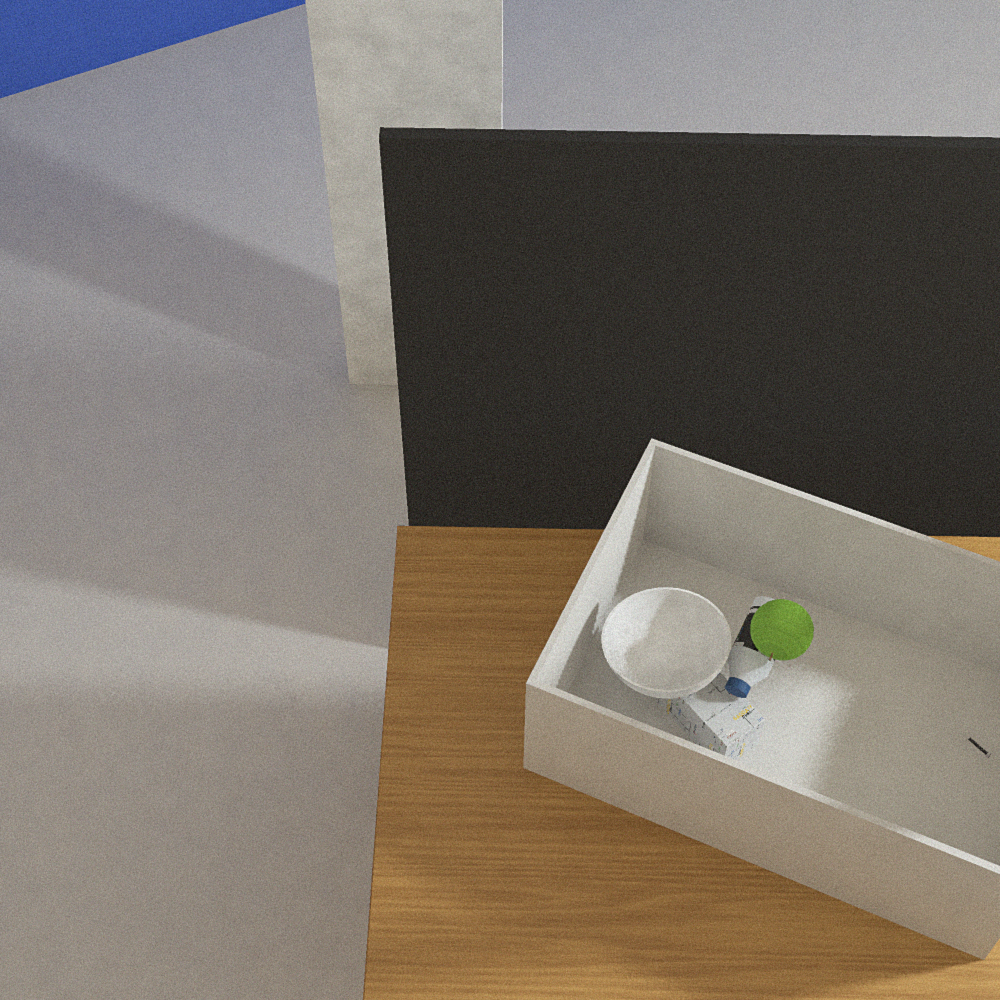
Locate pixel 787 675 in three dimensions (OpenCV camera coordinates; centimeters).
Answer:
(38.2, 23.3, 210.1)

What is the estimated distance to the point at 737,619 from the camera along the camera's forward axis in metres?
2.152

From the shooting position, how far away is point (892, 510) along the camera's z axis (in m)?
2.570

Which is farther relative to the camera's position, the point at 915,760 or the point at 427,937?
the point at 915,760

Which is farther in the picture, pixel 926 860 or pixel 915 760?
pixel 915 760

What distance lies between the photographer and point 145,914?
2.681 m

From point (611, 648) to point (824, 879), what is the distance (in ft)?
1.250

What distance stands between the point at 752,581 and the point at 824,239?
47.4 cm

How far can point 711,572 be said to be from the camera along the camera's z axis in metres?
2.197

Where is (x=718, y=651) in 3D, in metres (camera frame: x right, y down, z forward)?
(0.276, 0.192, 2.000)

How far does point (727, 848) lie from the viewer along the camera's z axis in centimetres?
194.7

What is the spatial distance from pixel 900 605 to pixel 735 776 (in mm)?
426

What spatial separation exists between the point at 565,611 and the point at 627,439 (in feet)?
1.933

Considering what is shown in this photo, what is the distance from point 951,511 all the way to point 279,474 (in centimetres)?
135.7

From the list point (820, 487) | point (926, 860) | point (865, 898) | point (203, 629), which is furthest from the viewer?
point (203, 629)

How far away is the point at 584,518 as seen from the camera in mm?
2607

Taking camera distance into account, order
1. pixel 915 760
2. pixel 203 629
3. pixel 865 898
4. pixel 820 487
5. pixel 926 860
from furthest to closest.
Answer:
pixel 203 629
pixel 820 487
pixel 915 760
pixel 865 898
pixel 926 860

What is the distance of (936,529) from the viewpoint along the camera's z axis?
2.611 m

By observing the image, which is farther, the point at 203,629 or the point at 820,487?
the point at 203,629

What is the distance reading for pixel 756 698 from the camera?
81.91 inches

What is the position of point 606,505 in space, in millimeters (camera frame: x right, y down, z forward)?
(174, 9, 2576)

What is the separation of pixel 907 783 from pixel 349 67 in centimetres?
150.3

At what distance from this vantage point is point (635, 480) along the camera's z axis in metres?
2.019
